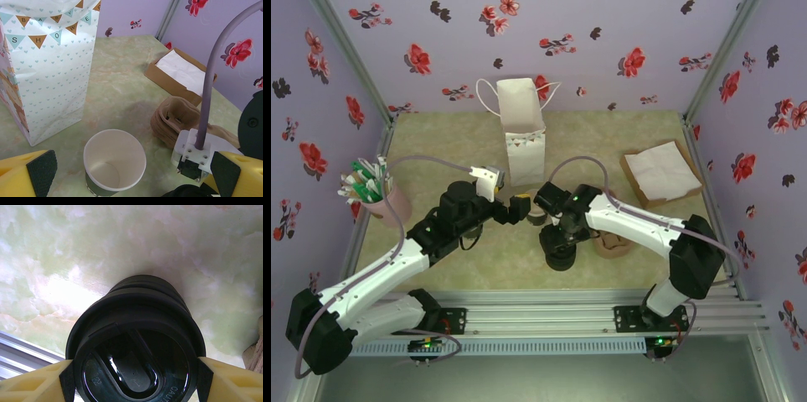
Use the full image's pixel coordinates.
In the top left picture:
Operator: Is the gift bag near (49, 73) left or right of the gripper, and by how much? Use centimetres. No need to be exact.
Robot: My estimate is 11 centimetres to the left.
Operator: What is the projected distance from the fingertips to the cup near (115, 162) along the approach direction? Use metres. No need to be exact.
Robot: Close to 0.14 metres.
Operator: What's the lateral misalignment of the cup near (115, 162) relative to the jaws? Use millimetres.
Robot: 36 millimetres to the left, approximately.
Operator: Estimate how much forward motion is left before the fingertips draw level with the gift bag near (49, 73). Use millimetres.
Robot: 131 millimetres forward.
